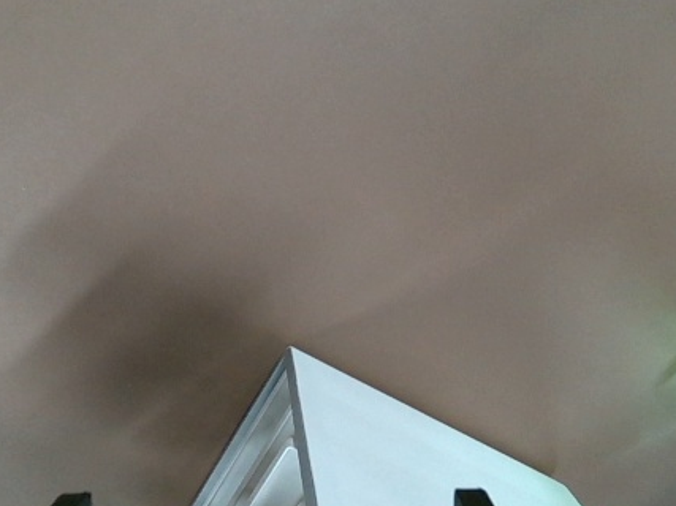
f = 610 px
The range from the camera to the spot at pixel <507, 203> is 57.2 centimetres.
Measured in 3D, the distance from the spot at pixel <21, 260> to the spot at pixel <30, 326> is 6.4 centimetres.
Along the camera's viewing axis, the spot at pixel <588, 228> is 59.2 centimetres out.
